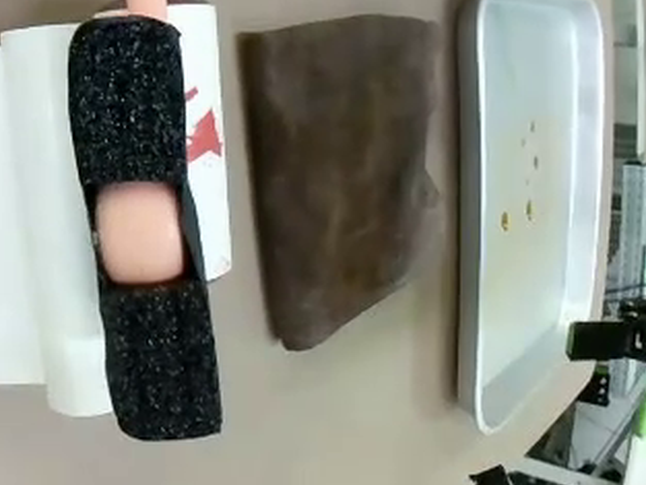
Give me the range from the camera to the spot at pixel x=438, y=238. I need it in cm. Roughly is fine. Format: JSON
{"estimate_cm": 50}
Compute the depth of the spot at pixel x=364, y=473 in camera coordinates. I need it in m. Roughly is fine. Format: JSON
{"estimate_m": 0.50}
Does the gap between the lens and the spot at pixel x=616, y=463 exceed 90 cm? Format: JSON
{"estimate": true}
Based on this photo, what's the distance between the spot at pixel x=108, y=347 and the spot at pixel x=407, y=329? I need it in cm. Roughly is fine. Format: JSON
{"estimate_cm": 39}
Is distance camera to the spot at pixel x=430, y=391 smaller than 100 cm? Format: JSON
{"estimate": true}
